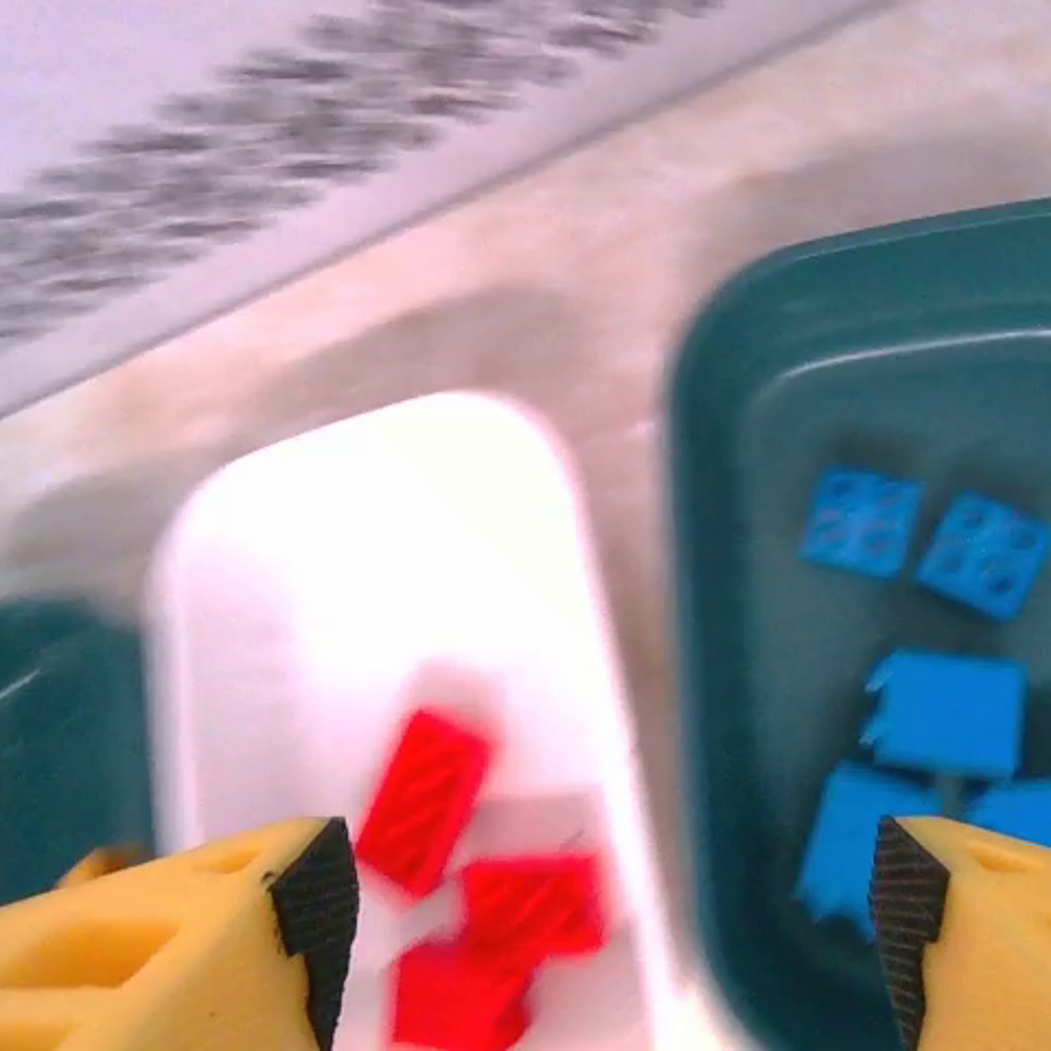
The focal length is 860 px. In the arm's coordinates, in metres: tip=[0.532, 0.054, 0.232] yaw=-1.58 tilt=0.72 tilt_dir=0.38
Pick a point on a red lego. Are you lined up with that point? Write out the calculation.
Red lego: at (419, 815)
Spot straight below the gripper: (810, 763)
Offset right in the image ≈ -0.138 m
Offset up in the image ≈ -0.019 m
Image right, in the arm's axes = (cos(yaw), sin(yaw)) = (cos(-1.58), sin(-1.58)) = (-0.009, -1.000)
Image up, in the arm's axes = (-sin(yaw), cos(yaw)) = (1.000, -0.009)
Move = offset right × image right + offset up × image up = -0.138 × (-0.009, -1.000) + (-0.019) × (1.000, -0.009) = (-0.018, 0.138) m
New position = tip + move = (0.532, 0.054) + (-0.018, 0.138) = (0.514, 0.192) m
Length of the move = √((-0.018)² + 0.138²) = 0.139 m
Lined up (within 0.02 m)? 0.139 ≥ 0.02, so no
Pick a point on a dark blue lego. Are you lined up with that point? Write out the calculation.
Dark blue lego: at (861, 798)
Spot straight below the gripper: (810, 763)
Offset right in the image ≈ 0.017 m
Offset up in the image ≈ -0.009 m
Image right, in the arm's axes = (cos(yaw), sin(yaw)) = (cos(-1.58), sin(-1.58)) = (-0.009, -1.000)
Image up, in the arm's axes = (-sin(yaw), cos(yaw)) = (1.000, -0.009)
Move = offset right × image right + offset up × image up = 0.017 × (-0.009, -1.000) + (-0.009) × (1.000, -0.009) = (-0.009, -0.017) m
New position = tip + move = (0.532, 0.054) + (-0.009, -0.017) = (0.523, 0.037) m
Length of the move = √((-0.009)² + (-0.017)²) = 0.019 m
Lined up (within 0.02 m)? 0.019 < 0.02, so yes
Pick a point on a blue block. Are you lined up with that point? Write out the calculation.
Blue block: at (988, 552)
Spot straight below the gripper: (810, 763)
Offset right in the image ≈ 0.060 m
Offset up in the image ≈ 0.067 m
Image right, in the arm's axes = (cos(yaw), sin(yaw)) = (cos(-1.58), sin(-1.58)) = (-0.009, -1.000)
Image up, in the arm's axes = (-sin(yaw), cos(yaw)) = (1.000, -0.009)
Move = offset right × image right + offset up × image up = 0.060 × (-0.009, -1.000) + 0.067 × (1.000, -0.009) = (0.066, -0.061) m
New position = tip + move = (0.532, 0.054) + (0.066, -0.061) = (0.598, -0.007) m
Length of the move = √(0.066² + (-0.061)²) = 0.090 m
Lined up (within 0.02 m)? 0.090 ≥ 0.02, so no
